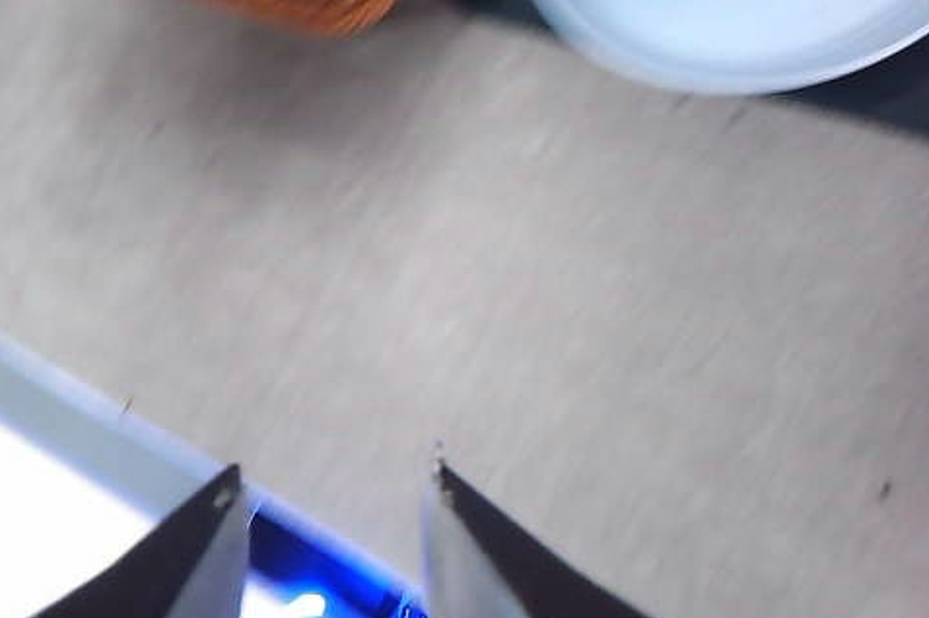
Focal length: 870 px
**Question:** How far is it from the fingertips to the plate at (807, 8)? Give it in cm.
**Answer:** Roughly 35.5 cm.

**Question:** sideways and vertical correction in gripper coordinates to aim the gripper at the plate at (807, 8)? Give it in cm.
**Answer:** 19.8 cm right, 5.9 cm up.

